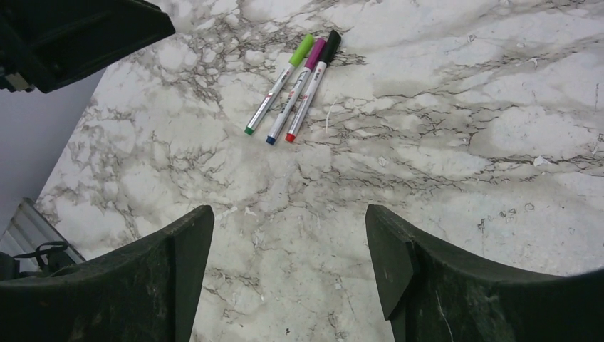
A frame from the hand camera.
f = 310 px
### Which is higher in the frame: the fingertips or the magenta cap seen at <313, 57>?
The magenta cap seen at <313, 57>.

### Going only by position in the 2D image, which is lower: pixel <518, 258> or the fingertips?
Pixel <518, 258>.

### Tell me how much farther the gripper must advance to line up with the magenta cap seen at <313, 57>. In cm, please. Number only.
25

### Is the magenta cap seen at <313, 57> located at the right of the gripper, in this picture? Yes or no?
Yes.

